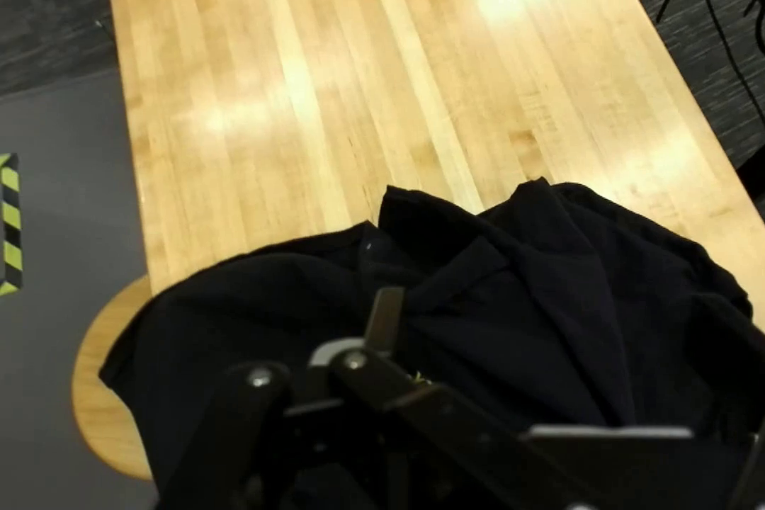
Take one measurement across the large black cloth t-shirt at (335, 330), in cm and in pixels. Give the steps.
True size ≈ 56.7 cm
Endpoints: (109, 355), (740, 288)
Size in pixels = √((740 − 109)² + (355 − 288)²) = 635 px
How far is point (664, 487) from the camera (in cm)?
8.4
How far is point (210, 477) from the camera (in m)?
0.083
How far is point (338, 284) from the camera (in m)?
0.439
